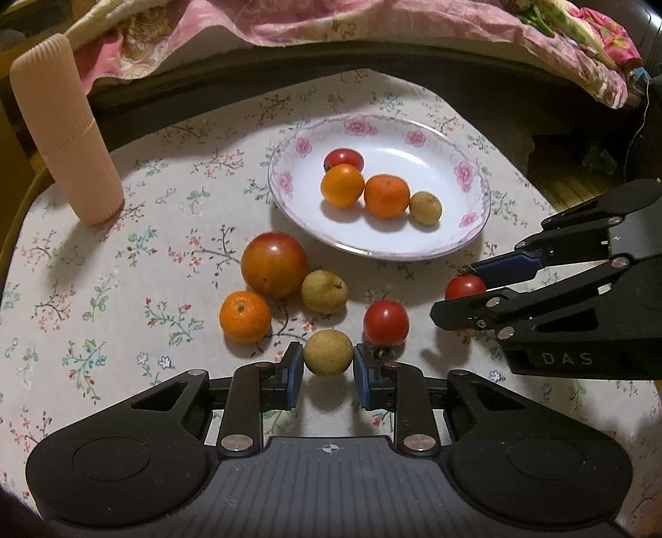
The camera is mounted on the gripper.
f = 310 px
camera range to the red tomato located at (385, 322) = 17.9 centimeters
the longan located at (329, 351) distance from lens = 15.2 centimeters
depth excess of the big tomato located at (274, 265) over the point at (547, 337) = 10.1 centimeters
farther one between the point at (368, 377) and the point at (540, 343) = the point at (368, 377)
extra depth of the point at (140, 46) over the point at (241, 374) = 12.0 centimeters
the point at (438, 195) vs the point at (90, 304) farther = the point at (438, 195)
